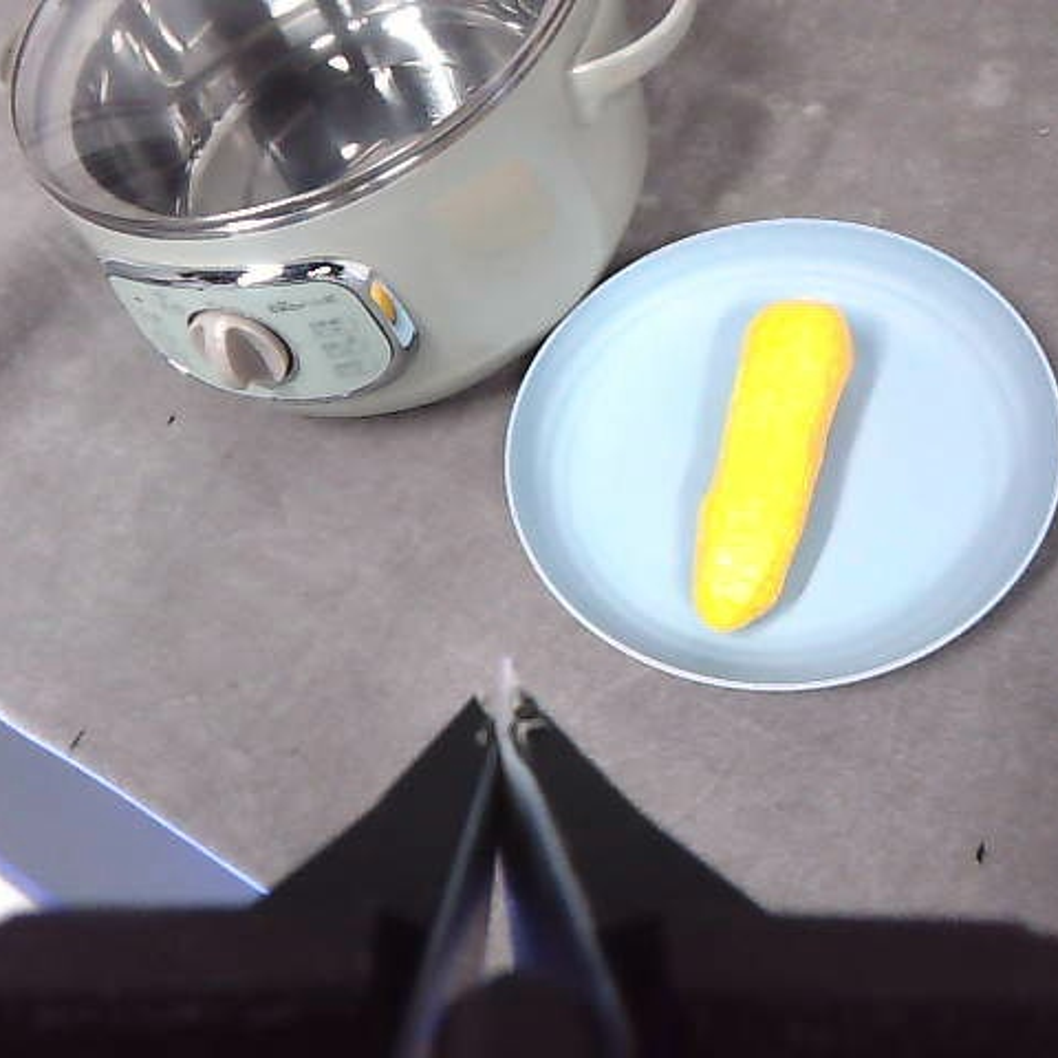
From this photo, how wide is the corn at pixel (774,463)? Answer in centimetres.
about 3.5 cm

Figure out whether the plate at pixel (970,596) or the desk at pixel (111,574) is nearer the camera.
the plate

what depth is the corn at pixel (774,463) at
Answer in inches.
about 13.8 in

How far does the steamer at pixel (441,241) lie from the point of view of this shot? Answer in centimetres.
about 34.3 cm

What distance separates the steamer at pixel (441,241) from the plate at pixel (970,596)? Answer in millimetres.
about 216 mm

